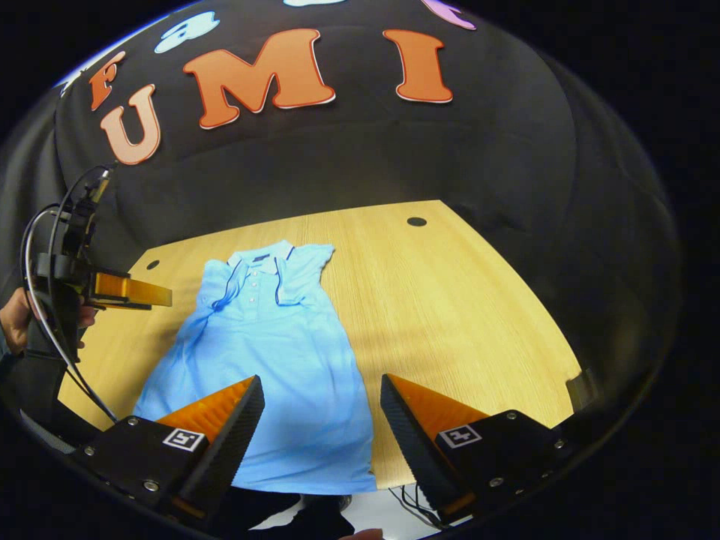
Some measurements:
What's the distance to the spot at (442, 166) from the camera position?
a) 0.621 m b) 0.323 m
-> a
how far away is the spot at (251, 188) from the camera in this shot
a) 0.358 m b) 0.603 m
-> b
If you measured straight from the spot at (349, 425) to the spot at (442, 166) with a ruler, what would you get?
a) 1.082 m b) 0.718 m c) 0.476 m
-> b
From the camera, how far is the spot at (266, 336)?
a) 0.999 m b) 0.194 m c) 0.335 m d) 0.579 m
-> c
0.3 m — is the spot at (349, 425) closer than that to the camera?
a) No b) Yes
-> b
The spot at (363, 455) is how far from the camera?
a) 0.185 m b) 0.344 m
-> a
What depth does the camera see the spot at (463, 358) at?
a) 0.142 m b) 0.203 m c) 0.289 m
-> c
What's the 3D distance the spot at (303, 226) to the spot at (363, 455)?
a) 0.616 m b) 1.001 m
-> a
